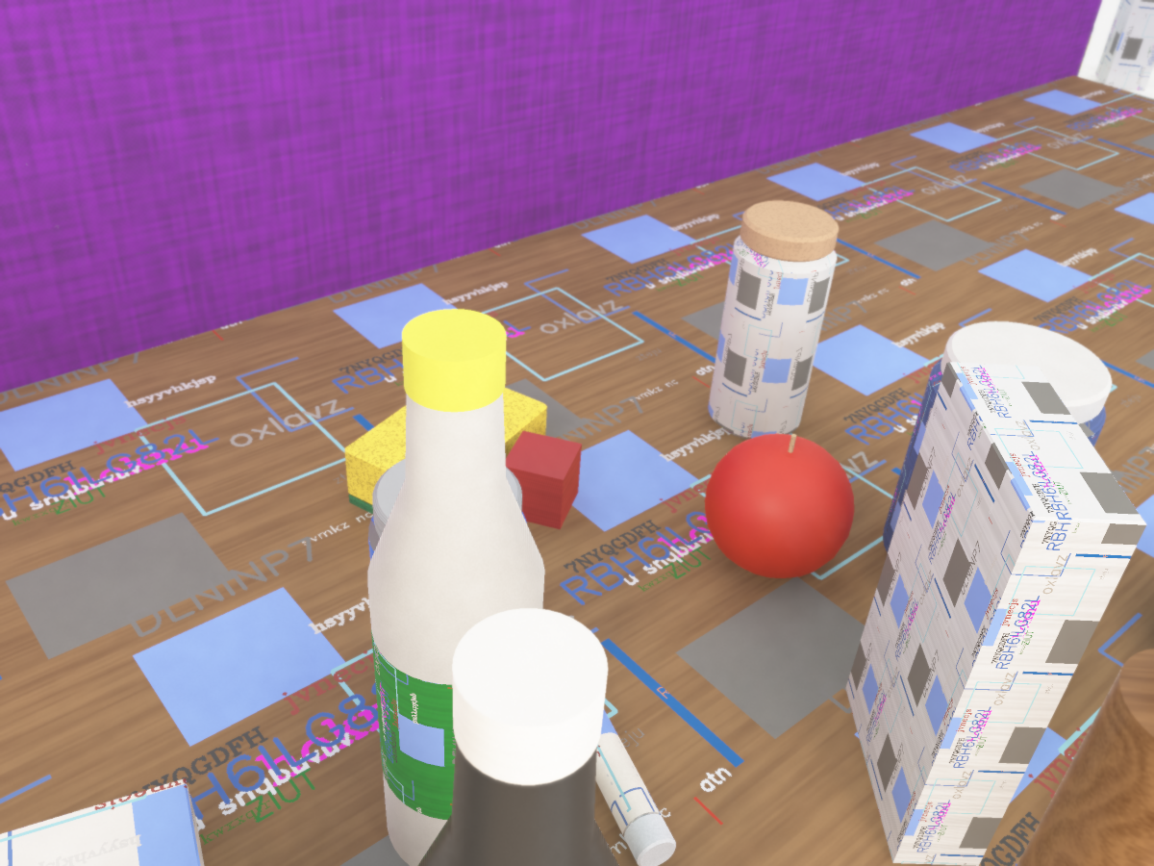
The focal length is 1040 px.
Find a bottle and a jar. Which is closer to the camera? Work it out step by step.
Bottle: pixel (442, 560), depth ≈ 32.4 cm
Jar: pixel (772, 318), depth ≈ 60.9 cm
Comparison: 32.4 < 60.9
Closer: bottle
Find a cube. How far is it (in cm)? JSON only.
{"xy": [545, 476], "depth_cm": 56.8}
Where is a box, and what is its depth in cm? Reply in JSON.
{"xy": [983, 607], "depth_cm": 35.3}
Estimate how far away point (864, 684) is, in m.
0.47
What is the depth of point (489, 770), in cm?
19.9
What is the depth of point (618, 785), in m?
0.43
